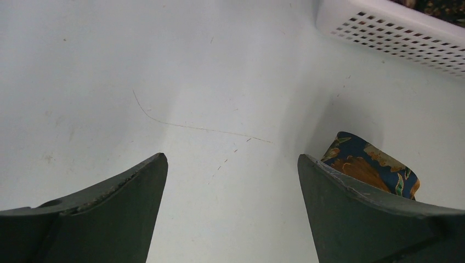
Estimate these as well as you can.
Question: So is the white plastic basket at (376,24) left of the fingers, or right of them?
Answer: Easy: right.

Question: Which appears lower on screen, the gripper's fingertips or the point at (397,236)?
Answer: The point at (397,236) is lower in the picture.

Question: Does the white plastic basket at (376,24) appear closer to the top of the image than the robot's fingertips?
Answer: Yes.

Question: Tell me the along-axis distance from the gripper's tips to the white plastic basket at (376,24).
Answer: Close to 0.157 m.

